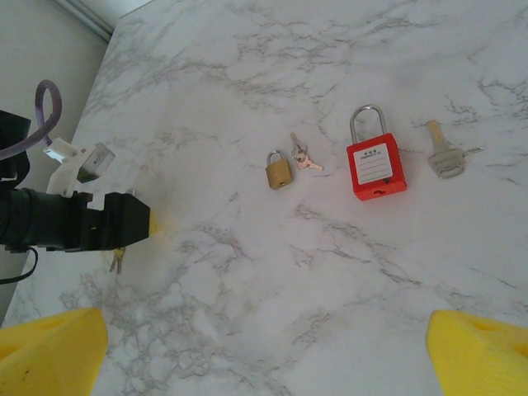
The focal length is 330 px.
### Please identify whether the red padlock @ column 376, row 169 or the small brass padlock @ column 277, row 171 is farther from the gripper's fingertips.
The small brass padlock

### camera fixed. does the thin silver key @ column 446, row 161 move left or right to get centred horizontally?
Left

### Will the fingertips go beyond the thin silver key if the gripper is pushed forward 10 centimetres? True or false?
False

